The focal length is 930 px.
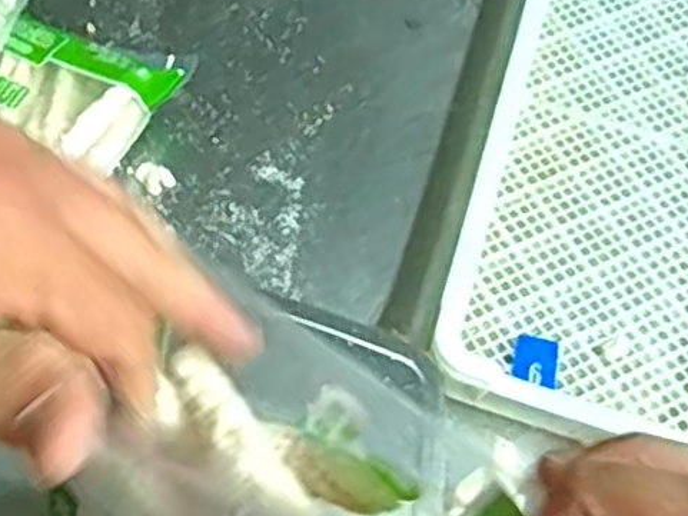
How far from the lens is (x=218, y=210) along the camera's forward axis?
0.757 m

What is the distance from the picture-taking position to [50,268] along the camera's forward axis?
220 millimetres

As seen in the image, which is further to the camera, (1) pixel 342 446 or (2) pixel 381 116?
(2) pixel 381 116

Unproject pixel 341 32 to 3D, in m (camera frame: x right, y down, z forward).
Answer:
(-0.007, -0.209, 0.877)

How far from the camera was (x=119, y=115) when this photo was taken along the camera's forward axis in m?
0.726

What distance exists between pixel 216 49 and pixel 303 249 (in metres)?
0.222

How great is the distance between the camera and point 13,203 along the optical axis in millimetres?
214

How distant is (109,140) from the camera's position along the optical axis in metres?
0.722

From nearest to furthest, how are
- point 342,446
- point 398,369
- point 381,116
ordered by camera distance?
point 342,446 → point 398,369 → point 381,116

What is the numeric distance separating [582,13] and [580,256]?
0.262 meters

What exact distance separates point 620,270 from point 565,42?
0.234 m

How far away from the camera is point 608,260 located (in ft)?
2.548

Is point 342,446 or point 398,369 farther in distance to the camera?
point 398,369

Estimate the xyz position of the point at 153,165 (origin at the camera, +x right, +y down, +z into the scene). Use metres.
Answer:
(-0.163, -0.079, 0.770)

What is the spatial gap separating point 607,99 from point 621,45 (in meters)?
0.069

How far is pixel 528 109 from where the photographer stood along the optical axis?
2.744 feet

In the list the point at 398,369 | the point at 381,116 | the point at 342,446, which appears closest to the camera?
the point at 342,446

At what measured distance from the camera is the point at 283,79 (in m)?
0.838

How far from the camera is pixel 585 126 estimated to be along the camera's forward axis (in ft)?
2.753

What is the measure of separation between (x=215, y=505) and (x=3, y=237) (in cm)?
10.8

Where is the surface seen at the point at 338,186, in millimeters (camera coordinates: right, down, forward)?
(-8, -59, 782)

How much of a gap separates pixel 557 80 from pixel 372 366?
0.393m
